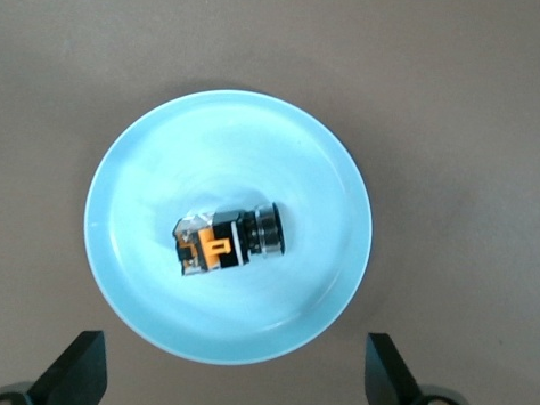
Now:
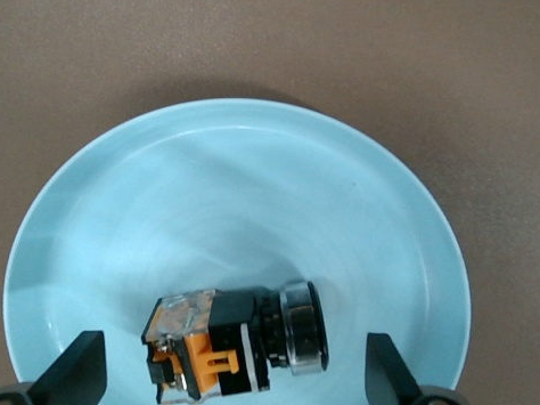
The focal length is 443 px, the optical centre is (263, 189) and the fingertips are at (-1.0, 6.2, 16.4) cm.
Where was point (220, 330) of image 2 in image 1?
[219, 226]
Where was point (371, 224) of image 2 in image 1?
[311, 168]
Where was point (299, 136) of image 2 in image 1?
[265, 113]
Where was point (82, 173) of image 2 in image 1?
[133, 139]
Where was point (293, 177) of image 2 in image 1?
[263, 139]
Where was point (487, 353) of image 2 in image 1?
[384, 248]
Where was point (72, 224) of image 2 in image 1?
[125, 170]
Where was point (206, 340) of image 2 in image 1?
[211, 233]
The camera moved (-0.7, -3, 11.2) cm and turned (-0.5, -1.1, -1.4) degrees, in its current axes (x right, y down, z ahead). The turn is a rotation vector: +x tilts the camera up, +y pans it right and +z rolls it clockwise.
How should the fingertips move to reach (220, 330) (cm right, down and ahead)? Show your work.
In image 1: (219, 226)
Lens distortion: small
With the camera's turn undone = (219, 226) rotated by (0.5, 1.1, 1.4) degrees = (227, 221)
Parallax in y = 221 - 330 = -109 px
Pixels from centre = 221 - 189 = 32 px
Depth = (focal length × move down - pixels from centre × move ahead) / parallax = (443 × (-3) - 32 × 11.2) / (-109) = (-1329 - 358.4) / (-109) = -1687.4 / (-109) = 15.5 cm
Right of the camera = (x - centre x) × depth / focal length = (220 - 263) × 15.5 / 443 = -1.5 cm
Down from the camera = (y - centre y) × depth / focal length = (330 - 189) × 15.5 / 443 = 4.9 cm
Offset = (right, down, depth) - fingertips = (-1.5, 4.9, 15.5) - (-1.0, 6.2, 16.4) = (-0.5, -1.3, -0.9) cm
Between the fingers? maybe
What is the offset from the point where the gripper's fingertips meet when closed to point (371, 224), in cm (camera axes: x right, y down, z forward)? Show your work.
In image 1: (311, 168)
Lens distortion: small
With the camera's turn undone = (311, 168) rotated by (0.5, 1.1, 1.4) degrees = (320, 165)
Parallax in y = 165 - 224 = -59 px
Pixels from centre = 165 - 189 = -24 px
Depth = (focal length × move down - pixels from centre × move ahead) / parallax = (443 × (-3) - (-24) × 11.2) / (-59) = (-1329 - (-268.8)) / (-59) = -1060.2 / (-59) = 18.0 cm
Right of the camera = (x - centre x) × depth / focal length = (371 - 263) × 18.0 / 443 = 4.4 cm
Down from the camera = (y - centre y) × depth / focal length = (224 - 189) × 18.0 / 443 = 1.4 cm
Offset = (right, down, depth) - fingertips = (4.4, 1.4, 18.0) - (-1.0, 6.2, 16.4) = (5.4, -4.8, 1.6) cm
Between the fingers? no
